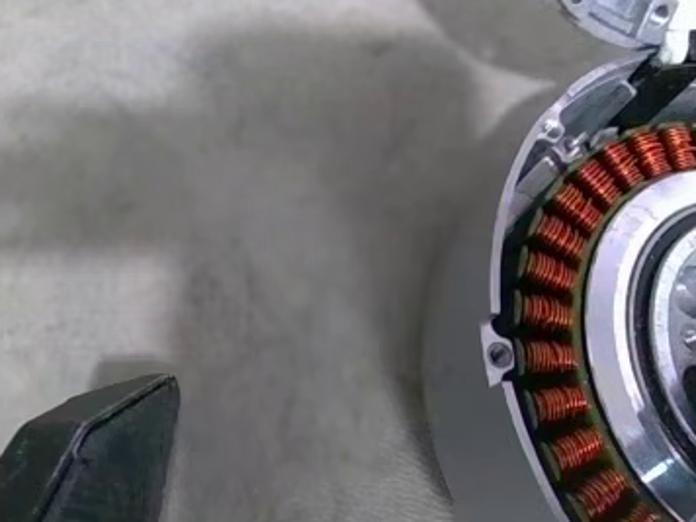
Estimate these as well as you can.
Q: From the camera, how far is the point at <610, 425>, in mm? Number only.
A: 95
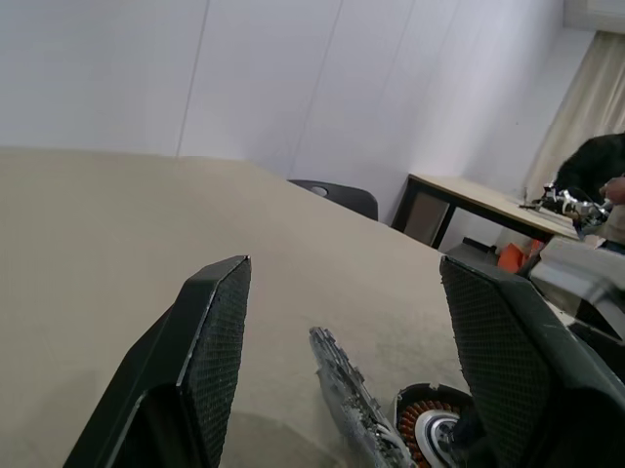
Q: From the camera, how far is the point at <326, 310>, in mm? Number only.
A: 377
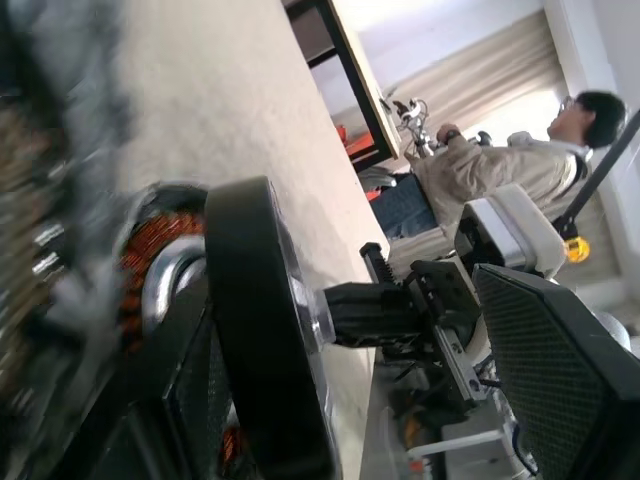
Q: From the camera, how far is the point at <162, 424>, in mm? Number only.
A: 58
